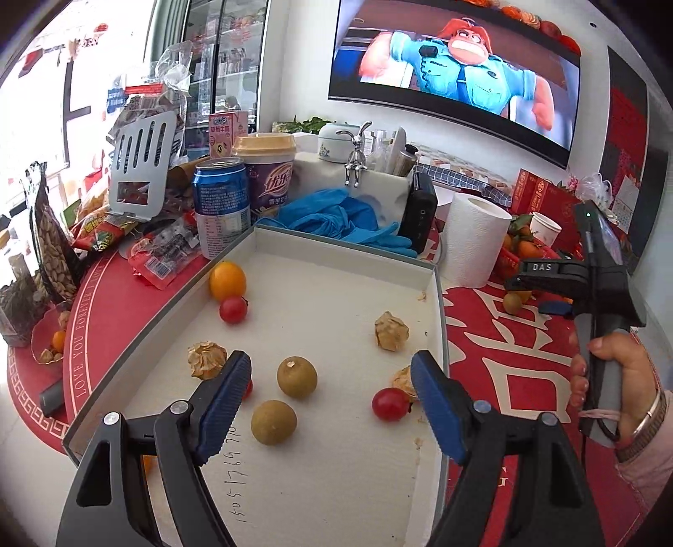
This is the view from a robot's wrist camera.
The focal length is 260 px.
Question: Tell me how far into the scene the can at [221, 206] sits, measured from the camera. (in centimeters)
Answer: ~23.9 centimeters.

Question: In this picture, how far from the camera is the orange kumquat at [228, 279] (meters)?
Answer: ~0.212 meters.

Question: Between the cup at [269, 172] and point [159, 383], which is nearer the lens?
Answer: Point [159, 383].

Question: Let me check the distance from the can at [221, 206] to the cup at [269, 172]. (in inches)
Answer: ~2.8 inches.

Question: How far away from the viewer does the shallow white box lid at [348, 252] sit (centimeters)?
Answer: ~27.5 centimeters.

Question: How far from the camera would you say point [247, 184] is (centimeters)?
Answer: ~25.0 centimeters.

